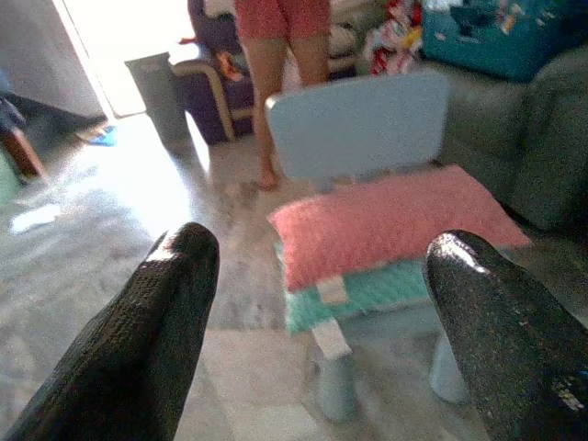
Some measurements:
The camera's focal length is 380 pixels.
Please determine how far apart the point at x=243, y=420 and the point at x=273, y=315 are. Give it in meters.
around 0.312 m
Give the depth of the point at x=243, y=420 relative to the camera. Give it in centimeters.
around 89.0 cm
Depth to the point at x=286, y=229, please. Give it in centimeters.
around 74.6 cm
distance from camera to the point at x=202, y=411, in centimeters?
around 92.1 cm
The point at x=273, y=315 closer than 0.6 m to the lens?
no
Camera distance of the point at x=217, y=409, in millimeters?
around 920 mm
